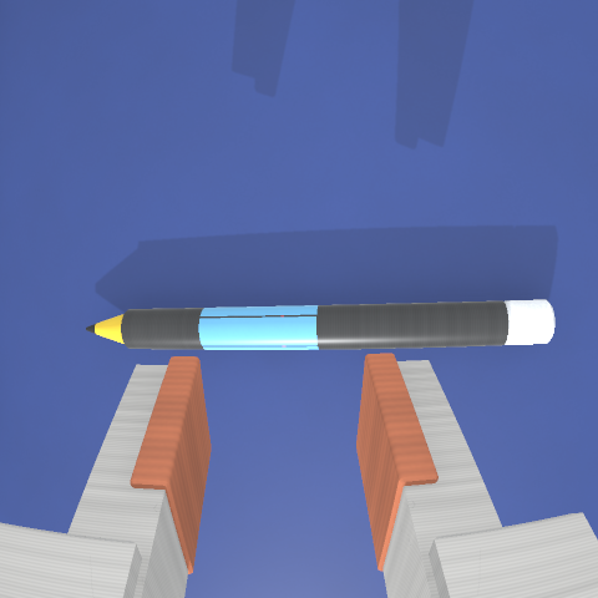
1. left or right of the jaws: the marker near (334, 327)
right
2. Is the spot at (163, 148) less than 21 centimetres from the gripper's fingertips?
yes
3. camera view, up or down, to get the fingers pointed at the spot at (404, 92)
up
4. Lateral offset direction of the spot at (404, 92) relative to the TCP: left or right?
right
